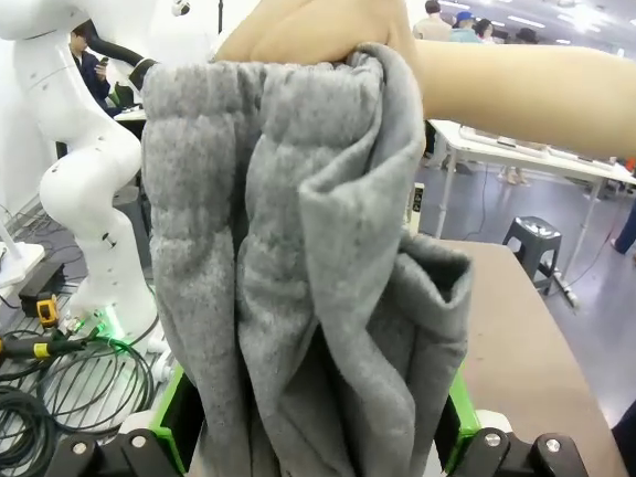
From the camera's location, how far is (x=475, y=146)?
5.453ft

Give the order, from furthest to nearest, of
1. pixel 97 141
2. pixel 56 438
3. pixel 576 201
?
pixel 576 201 → pixel 97 141 → pixel 56 438

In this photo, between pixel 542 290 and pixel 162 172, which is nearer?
pixel 162 172

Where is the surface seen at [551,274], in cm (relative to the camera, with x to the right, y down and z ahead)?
(137.6, 19.9, 207.2)

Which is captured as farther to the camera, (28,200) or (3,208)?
(28,200)

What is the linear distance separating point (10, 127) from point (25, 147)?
27.6 centimetres

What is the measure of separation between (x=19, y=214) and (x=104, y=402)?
2.826m

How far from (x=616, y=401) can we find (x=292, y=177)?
2.073m

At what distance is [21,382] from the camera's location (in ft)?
1.942

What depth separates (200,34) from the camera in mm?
2189

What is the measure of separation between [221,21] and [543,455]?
2.613m

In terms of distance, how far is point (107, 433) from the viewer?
1.784ft

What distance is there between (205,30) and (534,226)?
7.431 ft

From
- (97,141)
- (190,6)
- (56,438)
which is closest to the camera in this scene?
(56,438)

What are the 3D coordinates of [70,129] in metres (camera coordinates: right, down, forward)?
(-0.441, -0.199, 0.601)

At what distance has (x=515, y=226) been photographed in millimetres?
2065

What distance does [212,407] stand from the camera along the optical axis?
93 millimetres

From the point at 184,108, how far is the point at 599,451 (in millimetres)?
600

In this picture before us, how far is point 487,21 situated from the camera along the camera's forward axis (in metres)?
3.535

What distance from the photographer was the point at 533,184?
3767 mm

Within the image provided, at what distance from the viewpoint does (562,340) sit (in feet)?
1.930

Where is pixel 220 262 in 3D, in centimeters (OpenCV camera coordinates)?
(-2.2, 0.5, 8.8)

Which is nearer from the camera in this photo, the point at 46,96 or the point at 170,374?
the point at 46,96
